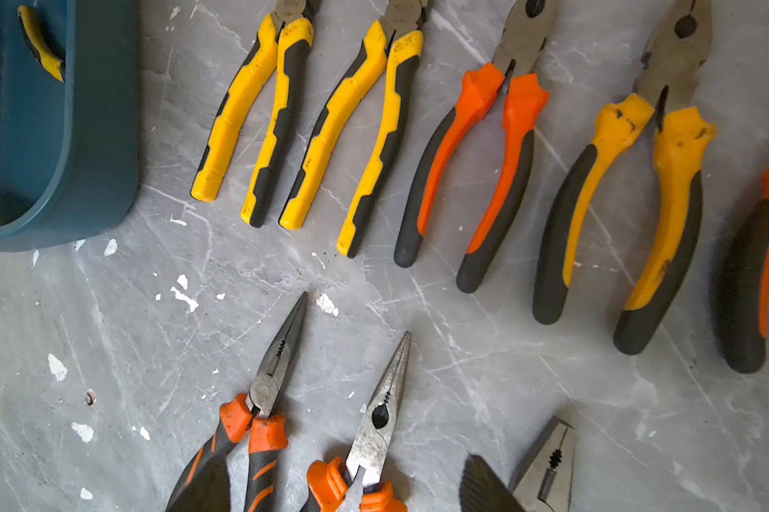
If a divider were set up midway between the orange-handled plier at <331, 478> and the orange-handled pliers at <528, 25>, which compartment would the orange-handled pliers at <528, 25> end up in, from the camera's view: right or left? right
Would a block dropped immediately to the image-right of the orange-handled plier at <331, 478> crowd the space between the orange-handled plier at <331, 478> and the orange-handled pliers at <528, 25>? yes
